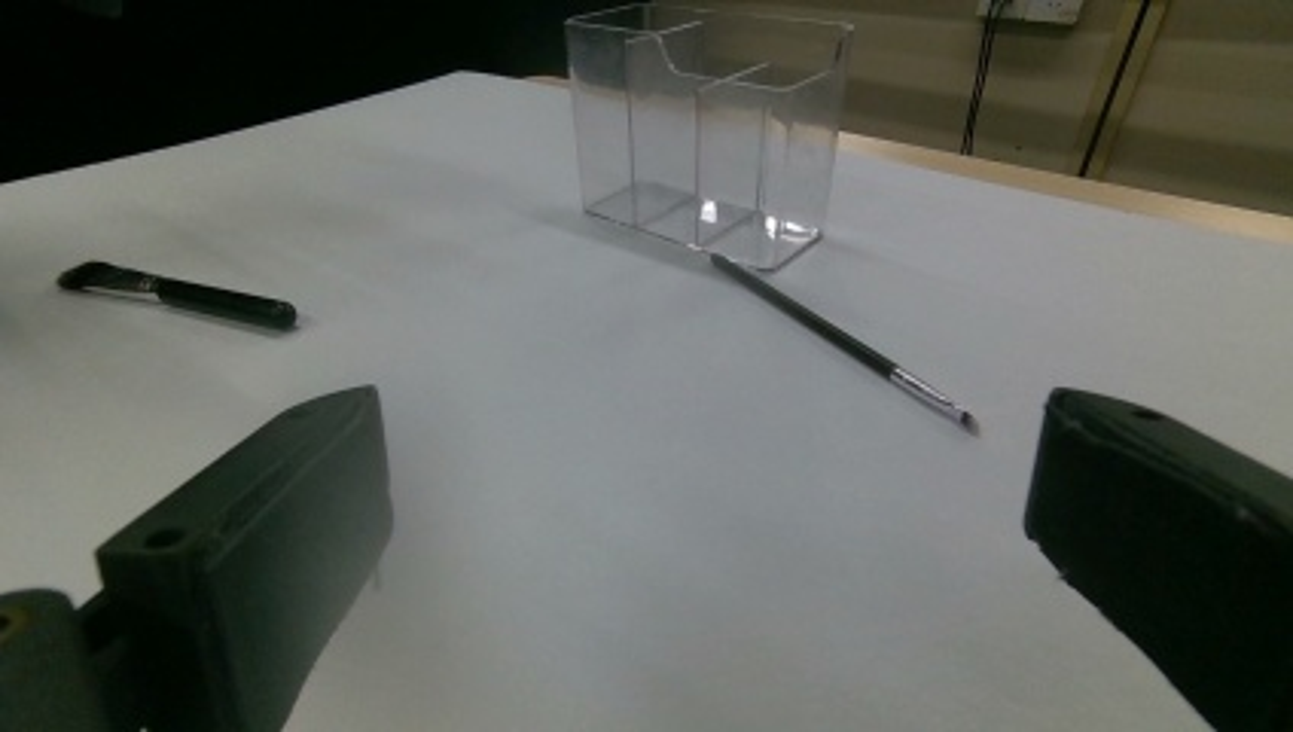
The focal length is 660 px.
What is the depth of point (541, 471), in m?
0.217
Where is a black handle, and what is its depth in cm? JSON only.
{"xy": [272, 312], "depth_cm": 28.4}
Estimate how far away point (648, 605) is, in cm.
17.6
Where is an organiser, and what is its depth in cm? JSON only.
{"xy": [705, 86], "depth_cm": 28.3}
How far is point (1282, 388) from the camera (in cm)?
23.5
